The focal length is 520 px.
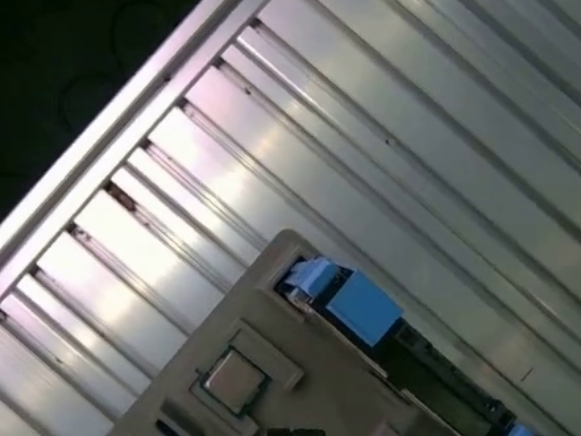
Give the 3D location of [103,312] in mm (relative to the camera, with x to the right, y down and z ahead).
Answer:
(-133, 67, 360)

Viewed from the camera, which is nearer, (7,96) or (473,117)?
(473,117)

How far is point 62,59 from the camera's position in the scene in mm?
1211

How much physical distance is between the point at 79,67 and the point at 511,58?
106.7cm

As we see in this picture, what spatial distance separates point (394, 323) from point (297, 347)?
15.3 centimetres

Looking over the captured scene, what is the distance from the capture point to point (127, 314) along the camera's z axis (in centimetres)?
36.1

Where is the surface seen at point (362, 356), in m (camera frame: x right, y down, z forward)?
(0.031, 0.059, 0.223)

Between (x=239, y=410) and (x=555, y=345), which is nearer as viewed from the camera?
(x=239, y=410)

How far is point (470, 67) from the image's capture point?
1.321 ft

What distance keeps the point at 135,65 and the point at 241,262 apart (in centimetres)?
99.5

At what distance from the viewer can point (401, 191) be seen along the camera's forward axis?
1.275 feet

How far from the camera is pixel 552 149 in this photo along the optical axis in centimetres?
40.2

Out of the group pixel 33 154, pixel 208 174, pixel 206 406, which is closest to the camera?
pixel 206 406

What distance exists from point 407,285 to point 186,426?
0.602 ft

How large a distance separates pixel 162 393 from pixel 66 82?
105.8 cm

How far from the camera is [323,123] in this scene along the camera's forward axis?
389 mm

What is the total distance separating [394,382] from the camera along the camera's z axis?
21.8cm

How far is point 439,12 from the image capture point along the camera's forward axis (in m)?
0.406

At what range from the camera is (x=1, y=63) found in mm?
1196

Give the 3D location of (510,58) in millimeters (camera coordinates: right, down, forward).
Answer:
(164, -119, 406)

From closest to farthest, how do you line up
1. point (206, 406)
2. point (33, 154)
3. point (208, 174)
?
point (206, 406) < point (208, 174) < point (33, 154)

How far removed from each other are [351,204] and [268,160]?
68mm

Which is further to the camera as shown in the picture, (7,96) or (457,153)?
(7,96)
